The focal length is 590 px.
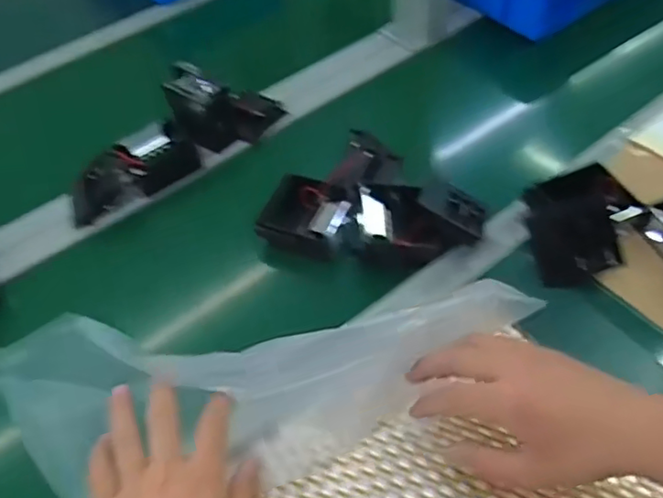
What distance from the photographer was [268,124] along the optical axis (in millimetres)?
795

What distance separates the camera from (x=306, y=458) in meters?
0.476

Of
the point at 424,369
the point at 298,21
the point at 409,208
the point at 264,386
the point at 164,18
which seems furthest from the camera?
the point at 298,21

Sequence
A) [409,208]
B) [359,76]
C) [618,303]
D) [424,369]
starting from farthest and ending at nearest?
[359,76] → [409,208] → [618,303] → [424,369]

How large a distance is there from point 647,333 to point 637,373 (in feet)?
0.138

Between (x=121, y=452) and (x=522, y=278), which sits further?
(x=522, y=278)

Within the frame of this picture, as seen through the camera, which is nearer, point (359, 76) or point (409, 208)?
point (409, 208)

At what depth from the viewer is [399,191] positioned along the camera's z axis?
25.86 inches

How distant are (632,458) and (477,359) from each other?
4.30 inches

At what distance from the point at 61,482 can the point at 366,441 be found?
0.226m

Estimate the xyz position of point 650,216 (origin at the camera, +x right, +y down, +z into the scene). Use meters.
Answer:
(0.331, -0.034, 0.611)

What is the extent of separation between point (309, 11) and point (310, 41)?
2.90 inches

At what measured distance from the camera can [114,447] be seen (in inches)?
16.24

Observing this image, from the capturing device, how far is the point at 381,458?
1.526 ft

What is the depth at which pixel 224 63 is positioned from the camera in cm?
122.0

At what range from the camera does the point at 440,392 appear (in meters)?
0.411

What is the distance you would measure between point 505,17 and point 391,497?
2.375ft

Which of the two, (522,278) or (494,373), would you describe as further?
(522,278)

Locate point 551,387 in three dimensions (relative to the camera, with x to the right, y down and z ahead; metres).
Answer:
(0.147, 0.093, 0.393)

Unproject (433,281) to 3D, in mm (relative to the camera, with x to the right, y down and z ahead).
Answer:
(109, 35, 631)

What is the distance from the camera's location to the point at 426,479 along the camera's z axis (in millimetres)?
455

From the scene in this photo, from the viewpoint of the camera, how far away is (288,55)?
1.312 meters

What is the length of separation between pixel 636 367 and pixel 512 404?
271 millimetres
